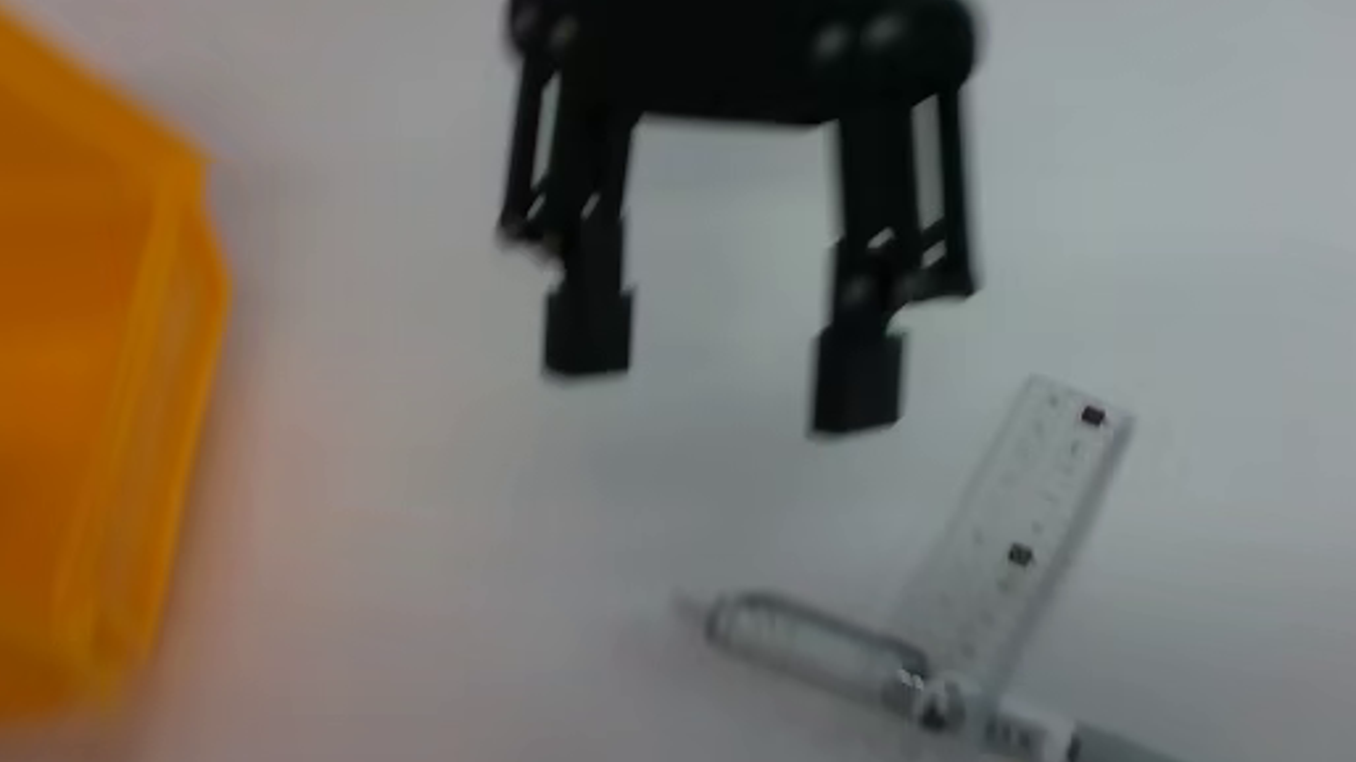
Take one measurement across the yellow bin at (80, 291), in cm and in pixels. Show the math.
Physical size ≈ 14.2 cm
Opposite edges: (80, 67), (80, 702)
Size in the image = 702 - 67 = 635 px
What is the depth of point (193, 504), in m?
0.399
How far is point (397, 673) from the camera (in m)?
0.369
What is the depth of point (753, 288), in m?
0.440
